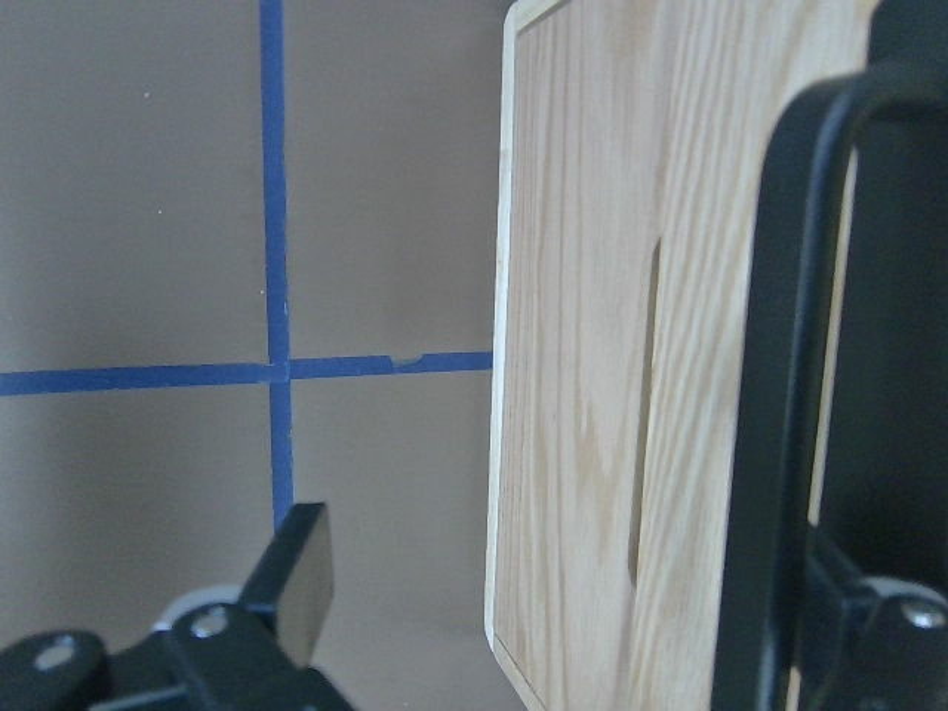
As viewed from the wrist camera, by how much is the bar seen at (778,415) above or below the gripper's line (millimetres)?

Just 36 mm up.

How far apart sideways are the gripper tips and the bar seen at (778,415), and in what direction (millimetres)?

40 mm to the right.

